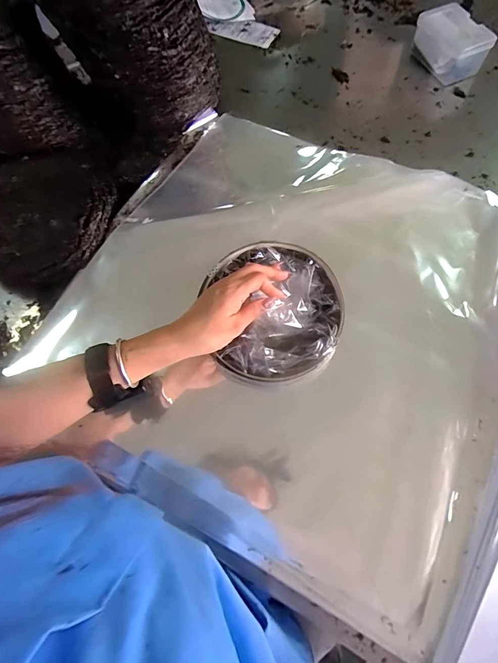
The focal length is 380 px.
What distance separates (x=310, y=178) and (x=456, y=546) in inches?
19.58

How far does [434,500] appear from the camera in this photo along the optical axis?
433mm

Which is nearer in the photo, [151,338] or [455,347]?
[151,338]

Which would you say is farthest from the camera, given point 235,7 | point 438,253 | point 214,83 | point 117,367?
point 235,7

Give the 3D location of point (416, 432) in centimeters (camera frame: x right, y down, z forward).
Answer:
(20.3, 11.6, 45.8)

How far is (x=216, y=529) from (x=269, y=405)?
14.6cm

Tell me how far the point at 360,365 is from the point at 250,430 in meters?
0.163

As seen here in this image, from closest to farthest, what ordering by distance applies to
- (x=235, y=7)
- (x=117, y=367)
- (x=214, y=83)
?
1. (x=117, y=367)
2. (x=214, y=83)
3. (x=235, y=7)

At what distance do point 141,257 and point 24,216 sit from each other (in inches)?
7.42

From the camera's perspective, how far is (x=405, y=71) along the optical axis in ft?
2.109

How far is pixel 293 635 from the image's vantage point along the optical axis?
439 mm

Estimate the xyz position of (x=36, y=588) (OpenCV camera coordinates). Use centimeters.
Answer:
(-12.0, 14.3, 24.8)

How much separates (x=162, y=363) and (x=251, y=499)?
19.2cm

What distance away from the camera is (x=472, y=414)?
0.451m

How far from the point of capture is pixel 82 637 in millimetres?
233

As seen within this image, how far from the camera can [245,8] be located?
732 millimetres

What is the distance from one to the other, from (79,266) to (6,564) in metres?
0.392

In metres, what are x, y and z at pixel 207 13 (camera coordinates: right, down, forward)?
(-0.087, -0.665, 0.702)

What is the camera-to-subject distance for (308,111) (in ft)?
2.077

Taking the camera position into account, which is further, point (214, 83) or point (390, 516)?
point (214, 83)

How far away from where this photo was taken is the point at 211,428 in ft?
1.641

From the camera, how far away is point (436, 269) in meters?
0.505

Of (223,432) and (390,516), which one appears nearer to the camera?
(390,516)
